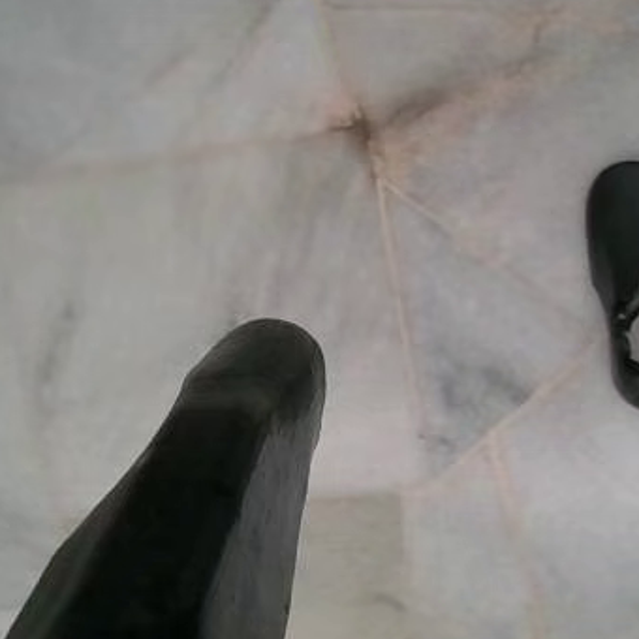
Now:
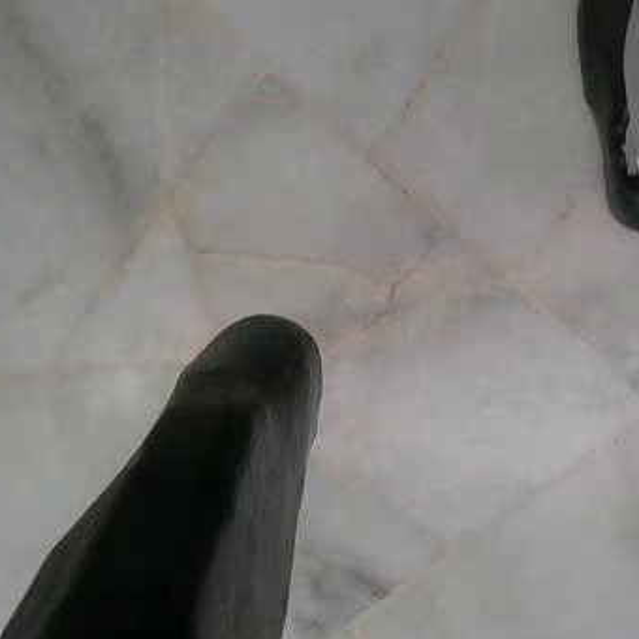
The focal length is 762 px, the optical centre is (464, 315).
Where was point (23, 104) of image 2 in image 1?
out of view
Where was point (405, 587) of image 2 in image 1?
[547, 387]
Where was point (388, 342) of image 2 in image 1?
[531, 93]
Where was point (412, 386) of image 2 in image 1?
[557, 141]
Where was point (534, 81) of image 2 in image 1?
out of view
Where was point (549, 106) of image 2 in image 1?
out of view
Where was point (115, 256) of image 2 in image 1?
[249, 20]
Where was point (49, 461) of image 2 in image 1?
[167, 260]
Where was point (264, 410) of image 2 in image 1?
on the gripper
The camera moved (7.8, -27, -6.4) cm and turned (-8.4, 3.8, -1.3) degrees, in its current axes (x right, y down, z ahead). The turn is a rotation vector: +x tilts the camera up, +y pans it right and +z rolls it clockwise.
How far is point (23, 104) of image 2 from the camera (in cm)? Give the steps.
Same point in image 1: out of view, so can't triangulate
Estimated depth ≈ 56.9 cm
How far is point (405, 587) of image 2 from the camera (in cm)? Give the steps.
Same point in image 1: (547, 387)
Lens distortion: small
Without the rotation = (547, 387) rotated by (8.4, -3.8, 1.3) degrees = (496, 276)
Parallax in y = 276 − 587 = -311 px
Pixels from centre = 276 − 315 = -39 px
Depth = (focal length × move down − pixels from centre × move ahead) ÷ parallax = (762 × (-27) − (-39) × (-6.4)) ÷ (-311) = (-20574 − 249.6) ÷ (-311) = -20823.6 ÷ (-311) = 67.0 cm
